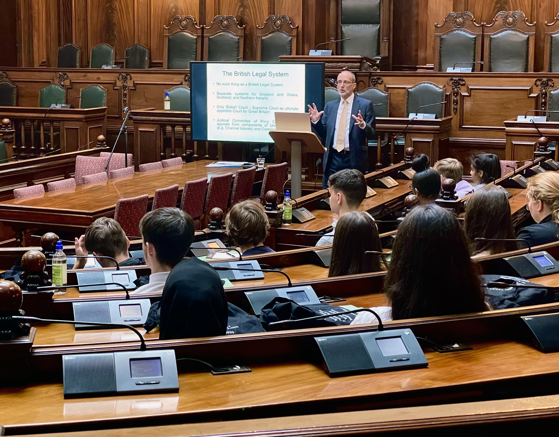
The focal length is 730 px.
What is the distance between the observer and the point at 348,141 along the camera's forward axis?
6.41 meters

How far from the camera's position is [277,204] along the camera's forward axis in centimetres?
449

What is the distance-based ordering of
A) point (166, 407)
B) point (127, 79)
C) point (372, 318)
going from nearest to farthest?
point (166, 407), point (372, 318), point (127, 79)

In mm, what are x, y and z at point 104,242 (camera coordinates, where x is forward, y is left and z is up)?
(3350, 797, -111)

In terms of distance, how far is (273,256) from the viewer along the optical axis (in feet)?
10.9

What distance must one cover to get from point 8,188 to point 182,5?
549 centimetres

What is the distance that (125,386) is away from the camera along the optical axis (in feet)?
5.75

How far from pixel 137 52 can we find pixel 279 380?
9643 mm

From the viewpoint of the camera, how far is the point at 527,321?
215cm

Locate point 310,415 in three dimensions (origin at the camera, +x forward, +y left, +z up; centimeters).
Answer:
(139, -6, -37)

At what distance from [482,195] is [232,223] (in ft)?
3.85

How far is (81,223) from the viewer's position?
511cm

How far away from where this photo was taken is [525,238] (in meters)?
3.54

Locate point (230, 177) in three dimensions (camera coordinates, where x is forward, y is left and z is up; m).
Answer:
(6.40, 0.43, 0.36)

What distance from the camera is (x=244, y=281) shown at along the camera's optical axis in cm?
297

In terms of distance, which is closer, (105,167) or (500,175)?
(500,175)

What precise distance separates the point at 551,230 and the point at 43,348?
2529mm

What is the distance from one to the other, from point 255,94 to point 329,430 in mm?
6948

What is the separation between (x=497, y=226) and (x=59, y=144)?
7.28 metres

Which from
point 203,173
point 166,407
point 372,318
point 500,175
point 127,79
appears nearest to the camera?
point 166,407

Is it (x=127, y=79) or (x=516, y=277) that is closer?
(x=516, y=277)

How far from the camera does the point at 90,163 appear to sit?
7.19m

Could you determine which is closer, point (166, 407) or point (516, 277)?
point (166, 407)
